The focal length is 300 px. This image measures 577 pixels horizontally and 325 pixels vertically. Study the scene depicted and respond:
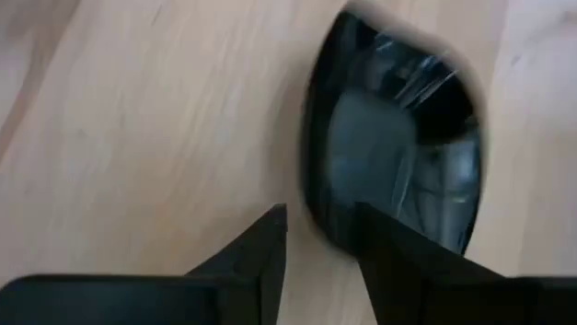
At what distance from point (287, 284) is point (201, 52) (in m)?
0.092

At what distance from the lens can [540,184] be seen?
164 millimetres

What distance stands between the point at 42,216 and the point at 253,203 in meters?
0.064

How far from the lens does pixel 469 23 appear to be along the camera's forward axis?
0.155m

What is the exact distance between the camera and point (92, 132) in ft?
0.309

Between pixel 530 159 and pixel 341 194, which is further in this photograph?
pixel 530 159

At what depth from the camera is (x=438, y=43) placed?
0.146 m

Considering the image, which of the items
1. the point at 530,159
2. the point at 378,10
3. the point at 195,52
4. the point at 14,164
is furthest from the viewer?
the point at 530,159

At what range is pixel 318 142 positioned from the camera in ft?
0.332

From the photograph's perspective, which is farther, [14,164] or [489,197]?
[489,197]

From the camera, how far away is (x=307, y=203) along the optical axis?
10.2cm

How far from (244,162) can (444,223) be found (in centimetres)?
7.7

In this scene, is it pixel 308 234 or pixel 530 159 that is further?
pixel 530 159

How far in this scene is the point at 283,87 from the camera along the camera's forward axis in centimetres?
11.7

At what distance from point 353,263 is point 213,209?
0.201ft

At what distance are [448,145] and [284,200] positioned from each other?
6.5 cm

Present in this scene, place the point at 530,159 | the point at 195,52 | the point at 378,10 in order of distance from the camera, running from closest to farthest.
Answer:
1. the point at 195,52
2. the point at 378,10
3. the point at 530,159

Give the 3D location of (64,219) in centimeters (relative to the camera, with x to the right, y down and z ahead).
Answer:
(-6.8, 1.7, 9.0)

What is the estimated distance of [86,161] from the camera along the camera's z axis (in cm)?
9.3

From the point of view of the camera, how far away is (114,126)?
9.6 cm

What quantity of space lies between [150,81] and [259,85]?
38 millimetres

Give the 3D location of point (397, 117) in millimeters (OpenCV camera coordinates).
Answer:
(39, -16, 107)

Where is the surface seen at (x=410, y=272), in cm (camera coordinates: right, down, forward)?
(2.7, 2.4, 6.4)
